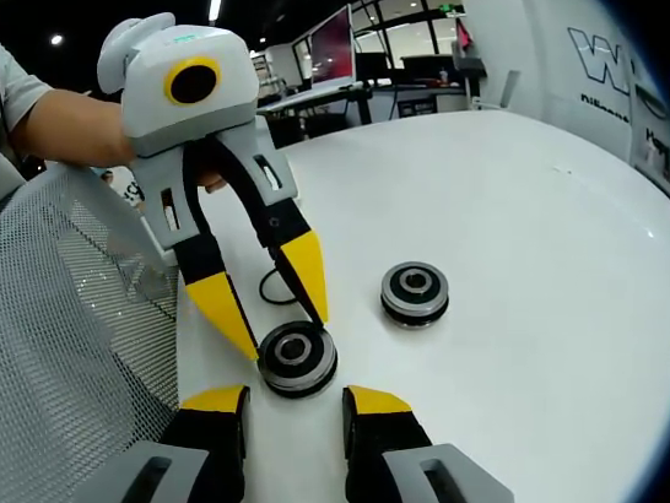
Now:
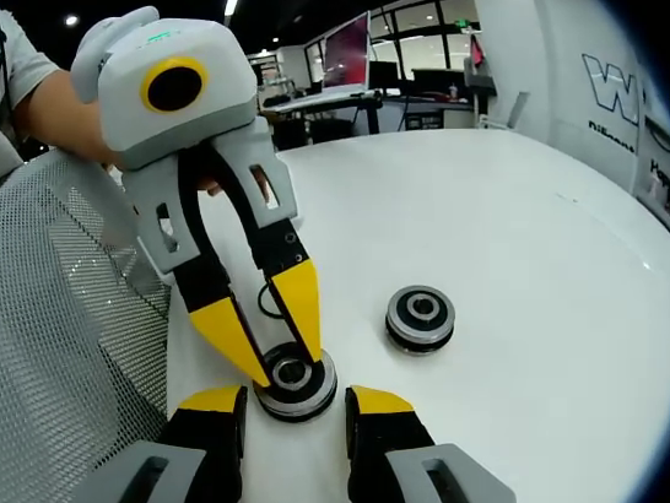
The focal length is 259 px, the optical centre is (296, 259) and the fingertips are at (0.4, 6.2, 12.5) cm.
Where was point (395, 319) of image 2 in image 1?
[389, 294]
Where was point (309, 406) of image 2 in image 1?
[310, 380]
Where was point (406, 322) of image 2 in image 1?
[400, 296]
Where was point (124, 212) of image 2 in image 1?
[129, 222]
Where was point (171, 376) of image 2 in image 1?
[180, 374]
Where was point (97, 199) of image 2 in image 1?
[101, 211]
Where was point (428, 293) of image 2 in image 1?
[421, 268]
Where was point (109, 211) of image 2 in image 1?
[114, 222]
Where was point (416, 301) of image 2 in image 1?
[409, 276]
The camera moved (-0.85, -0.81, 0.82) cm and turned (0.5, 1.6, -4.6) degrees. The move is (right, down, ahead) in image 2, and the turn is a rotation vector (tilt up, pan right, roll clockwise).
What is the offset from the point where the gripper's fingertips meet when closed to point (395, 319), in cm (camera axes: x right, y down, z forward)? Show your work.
Match in image 1: (389, 294)
Lens distortion: too large to triangulate
Estimated depth: about 13.6 cm
Right of the camera: about 5.6 cm
Down from the camera: about 3.4 cm
From the fingertips = (right, down, depth) - fingertips = (5.6, 3.4, 13.6) - (0.4, 6.2, 12.5) = (5.2, -2.8, 1.1) cm
Between the fingers? no
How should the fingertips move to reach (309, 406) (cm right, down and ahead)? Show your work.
Match in image 1: (310, 380)
Lens distortion: too large to triangulate
Estimated depth: about 10.6 cm
Right of the camera: about 0.6 cm
Down from the camera: about 6.8 cm
From the fingertips = (right, down, depth) - fingertips = (0.6, 6.8, 10.6) - (0.4, 6.2, 12.5) = (0.2, 0.6, -1.9) cm
Between the fingers? yes
